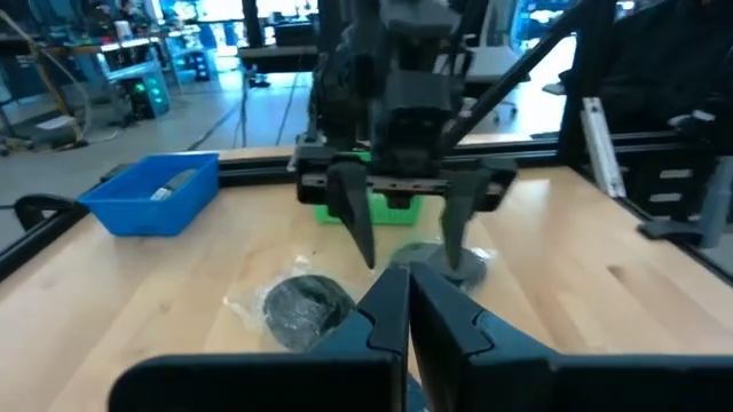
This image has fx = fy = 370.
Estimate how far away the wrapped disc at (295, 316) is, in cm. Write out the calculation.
Actual size ≈ 7.8 cm
Endpoints: (274, 338), (332, 279)
Size in pixels = √((332 - 274)² + (338 - 279)²) = 83 px
Depth = focal length · actual size / size in pixels = 370 · 7.8 / 83 = 34.8 cm
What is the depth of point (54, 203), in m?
0.493
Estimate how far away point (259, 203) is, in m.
0.528
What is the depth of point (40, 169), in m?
3.007
